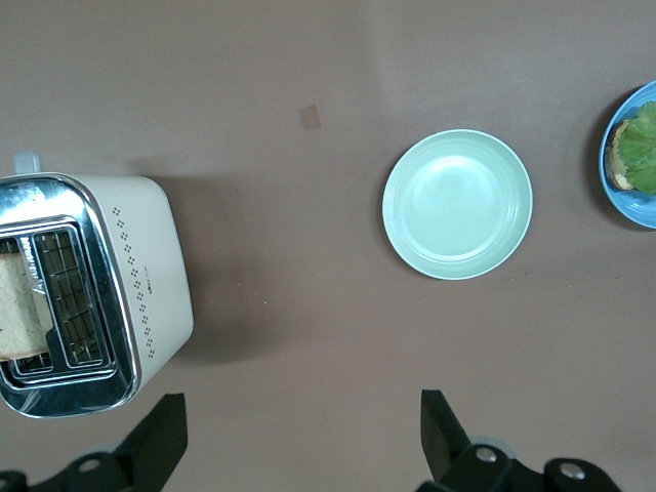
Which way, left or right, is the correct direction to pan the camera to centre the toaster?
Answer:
left
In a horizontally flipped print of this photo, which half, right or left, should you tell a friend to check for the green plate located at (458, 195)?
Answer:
left
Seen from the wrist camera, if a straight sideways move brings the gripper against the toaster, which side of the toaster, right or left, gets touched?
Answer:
right
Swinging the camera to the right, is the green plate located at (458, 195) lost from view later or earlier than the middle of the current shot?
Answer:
later
